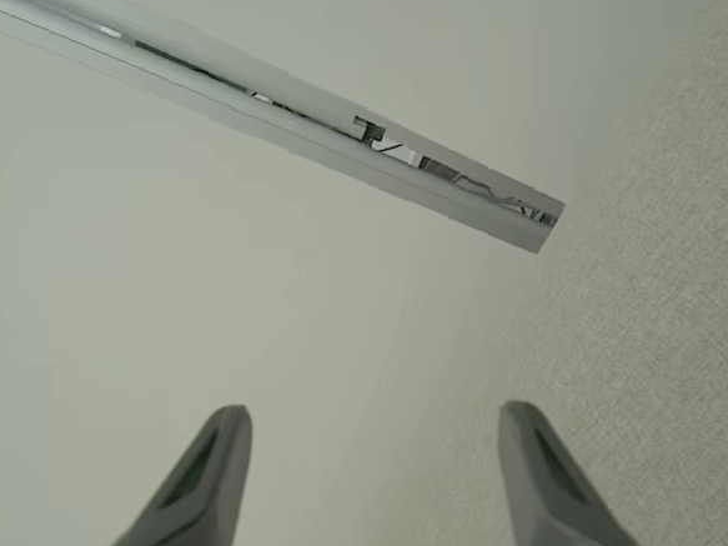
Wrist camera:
**Question:** what depth is the spot at pixel (x=210, y=299) at
Roughly is fine.
**Answer:** Approx. 710 mm

**Question:** Please report the distance between the lens and the spot at pixel (x=636, y=335). Roughly is fine.
**Answer:** Approx. 266 mm

**Question:** Which is nearer to us in this shot, the spot at pixel (x=442, y=540) or the spot at pixel (x=56, y=66)?
**Answer:** The spot at pixel (x=442, y=540)

